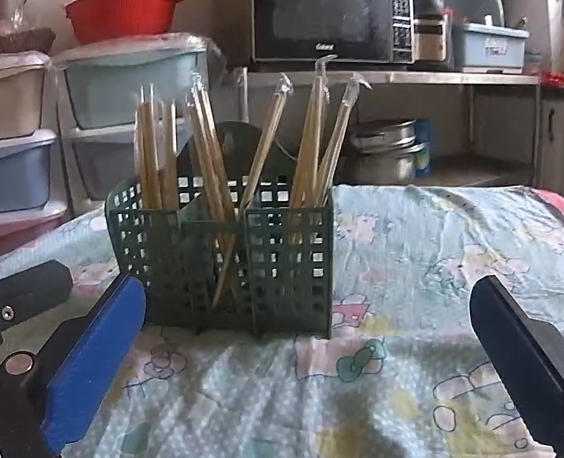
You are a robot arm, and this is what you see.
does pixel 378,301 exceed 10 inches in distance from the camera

Yes.

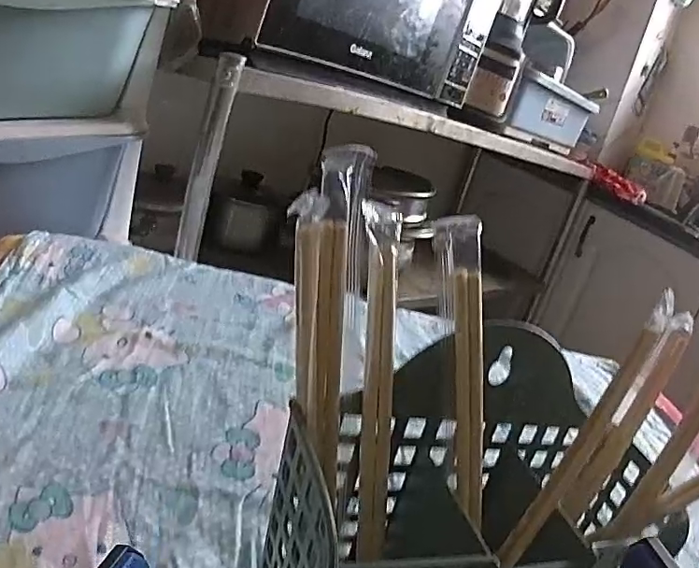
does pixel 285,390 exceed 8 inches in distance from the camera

Yes.

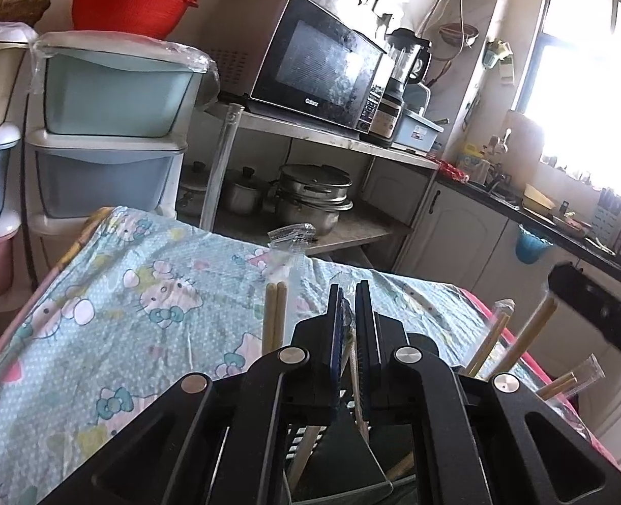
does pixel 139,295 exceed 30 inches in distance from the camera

No.

